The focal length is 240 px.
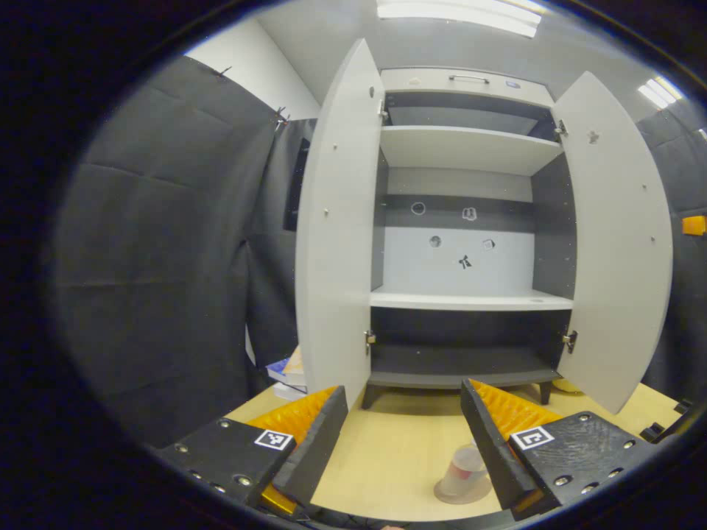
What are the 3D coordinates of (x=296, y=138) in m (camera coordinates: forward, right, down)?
(1.080, -0.342, -0.762)

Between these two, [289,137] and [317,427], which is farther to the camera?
[289,137]

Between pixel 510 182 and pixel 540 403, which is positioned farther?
pixel 510 182

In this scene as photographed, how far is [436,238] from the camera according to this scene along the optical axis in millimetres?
708

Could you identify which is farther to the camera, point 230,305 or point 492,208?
point 230,305

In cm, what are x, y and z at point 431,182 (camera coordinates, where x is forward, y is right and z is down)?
(70.8, 24.7, -31.6)

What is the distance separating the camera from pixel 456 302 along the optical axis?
0.425 meters

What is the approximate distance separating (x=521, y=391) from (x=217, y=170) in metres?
1.428

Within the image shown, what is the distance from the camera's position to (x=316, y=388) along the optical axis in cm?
23.7

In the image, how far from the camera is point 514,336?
58.8 cm

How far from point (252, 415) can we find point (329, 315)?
44.1cm

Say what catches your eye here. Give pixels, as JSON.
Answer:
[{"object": "round brown coaster", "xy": [479, 488]}, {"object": "white cabinet", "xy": [470, 298]}]

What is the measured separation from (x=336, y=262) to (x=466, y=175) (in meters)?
0.638

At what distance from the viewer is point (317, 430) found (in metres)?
0.086

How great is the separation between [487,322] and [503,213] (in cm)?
41.5

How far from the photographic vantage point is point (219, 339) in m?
0.828

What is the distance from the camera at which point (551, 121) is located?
365mm

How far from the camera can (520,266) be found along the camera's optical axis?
63.6 cm
